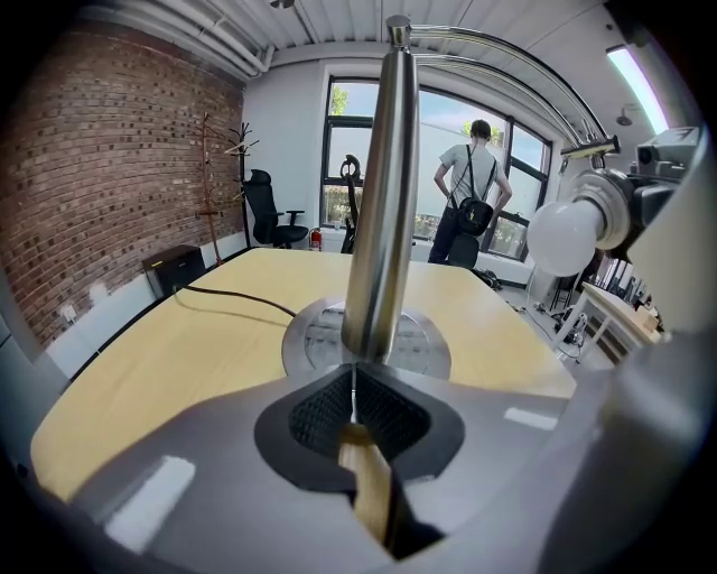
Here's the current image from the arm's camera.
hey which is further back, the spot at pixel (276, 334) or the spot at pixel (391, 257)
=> Looks like the spot at pixel (276, 334).
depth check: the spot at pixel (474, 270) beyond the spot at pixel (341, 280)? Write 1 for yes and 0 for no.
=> 1
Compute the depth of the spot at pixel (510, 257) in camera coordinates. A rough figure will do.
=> Its depth is about 91 inches.
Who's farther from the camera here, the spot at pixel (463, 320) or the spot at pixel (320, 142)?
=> It would be the spot at pixel (320, 142).
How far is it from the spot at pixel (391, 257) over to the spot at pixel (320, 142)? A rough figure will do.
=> 100 inches or so.
